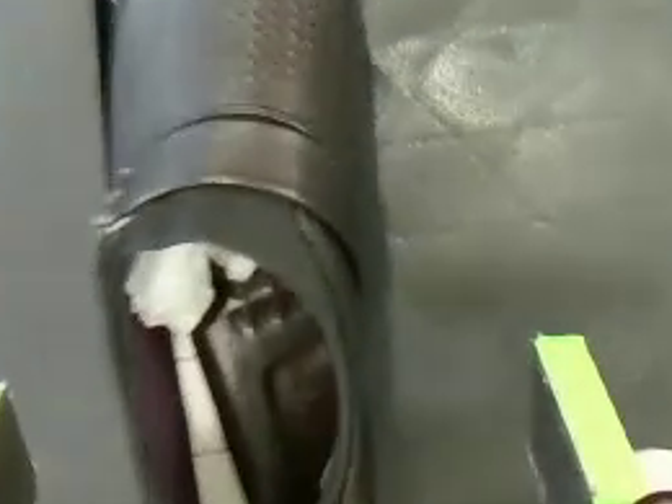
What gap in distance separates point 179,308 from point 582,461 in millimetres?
192

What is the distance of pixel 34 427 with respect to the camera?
357 millimetres

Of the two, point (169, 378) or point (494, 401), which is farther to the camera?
point (494, 401)

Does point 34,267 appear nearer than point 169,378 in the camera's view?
No

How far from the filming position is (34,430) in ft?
1.171

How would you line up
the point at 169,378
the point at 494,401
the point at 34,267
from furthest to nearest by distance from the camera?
the point at 34,267
the point at 494,401
the point at 169,378

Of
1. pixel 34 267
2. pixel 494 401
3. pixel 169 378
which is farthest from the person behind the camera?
pixel 34 267

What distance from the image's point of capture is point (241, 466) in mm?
302

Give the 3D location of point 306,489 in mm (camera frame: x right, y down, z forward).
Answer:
(-9, 77, 299)

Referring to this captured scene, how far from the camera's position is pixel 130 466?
1.143 feet

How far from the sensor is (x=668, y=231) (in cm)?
30.6

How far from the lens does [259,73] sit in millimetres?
258

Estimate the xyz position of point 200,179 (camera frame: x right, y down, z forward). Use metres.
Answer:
(-0.035, -0.018, 0.239)

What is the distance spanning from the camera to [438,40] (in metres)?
0.312

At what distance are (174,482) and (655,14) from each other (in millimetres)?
217

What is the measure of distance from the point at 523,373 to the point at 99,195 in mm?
166

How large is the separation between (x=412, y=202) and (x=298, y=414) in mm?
81

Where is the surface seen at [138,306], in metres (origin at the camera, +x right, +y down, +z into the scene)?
(-0.060, 0.017, 0.281)

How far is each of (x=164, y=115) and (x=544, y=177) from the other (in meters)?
0.130

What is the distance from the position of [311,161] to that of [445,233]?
83 millimetres

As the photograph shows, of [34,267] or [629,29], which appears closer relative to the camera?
[629,29]

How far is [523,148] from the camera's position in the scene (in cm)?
31.2

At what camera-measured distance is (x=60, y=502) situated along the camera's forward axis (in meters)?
0.357
